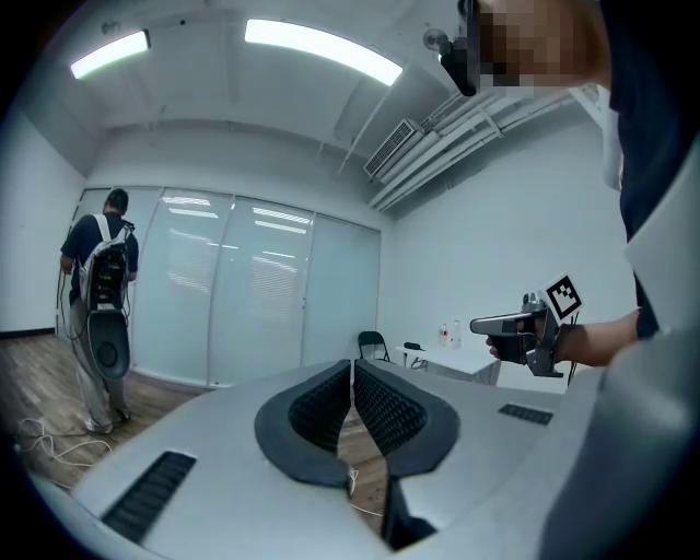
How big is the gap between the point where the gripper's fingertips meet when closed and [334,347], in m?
2.226

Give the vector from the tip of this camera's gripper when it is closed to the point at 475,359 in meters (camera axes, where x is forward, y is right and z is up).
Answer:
(0.967, 1.001, -0.604)

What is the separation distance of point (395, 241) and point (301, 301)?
180.0 cm

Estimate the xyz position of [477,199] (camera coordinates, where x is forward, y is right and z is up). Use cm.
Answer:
(148.0, 141.6, 89.0)

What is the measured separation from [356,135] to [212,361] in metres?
3.557

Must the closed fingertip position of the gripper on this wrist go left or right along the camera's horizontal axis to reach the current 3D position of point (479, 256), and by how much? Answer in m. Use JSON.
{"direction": "right", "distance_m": 1.305}

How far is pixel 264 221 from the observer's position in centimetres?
195.1

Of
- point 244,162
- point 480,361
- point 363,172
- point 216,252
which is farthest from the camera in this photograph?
point 363,172

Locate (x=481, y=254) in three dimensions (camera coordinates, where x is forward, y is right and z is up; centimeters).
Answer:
(141.2, 132.7, 24.9)

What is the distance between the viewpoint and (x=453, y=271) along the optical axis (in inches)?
66.65

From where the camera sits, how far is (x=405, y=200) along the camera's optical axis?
2641 mm

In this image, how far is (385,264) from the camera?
2.643 m

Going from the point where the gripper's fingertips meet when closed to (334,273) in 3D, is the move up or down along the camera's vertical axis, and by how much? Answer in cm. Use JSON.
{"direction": "up", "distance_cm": 12.0}

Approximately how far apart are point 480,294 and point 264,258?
2447mm

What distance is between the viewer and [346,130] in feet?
6.294

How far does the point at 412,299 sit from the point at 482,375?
128.0cm

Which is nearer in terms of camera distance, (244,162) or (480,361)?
(480,361)

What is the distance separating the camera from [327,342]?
2110 mm

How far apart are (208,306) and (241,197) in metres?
1.458

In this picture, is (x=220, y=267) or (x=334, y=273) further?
(x=334, y=273)

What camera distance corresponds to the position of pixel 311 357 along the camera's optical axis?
1.992 meters

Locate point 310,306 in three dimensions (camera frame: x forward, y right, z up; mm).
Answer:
(2079, -532, -364)

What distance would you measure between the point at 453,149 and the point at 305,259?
224.2 cm

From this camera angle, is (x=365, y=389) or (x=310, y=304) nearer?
(x=365, y=389)

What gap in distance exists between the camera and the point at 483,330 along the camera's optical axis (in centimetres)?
22.7

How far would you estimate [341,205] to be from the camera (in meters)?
2.461

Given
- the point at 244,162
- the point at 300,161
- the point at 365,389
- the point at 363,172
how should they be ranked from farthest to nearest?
the point at 363,172, the point at 300,161, the point at 244,162, the point at 365,389
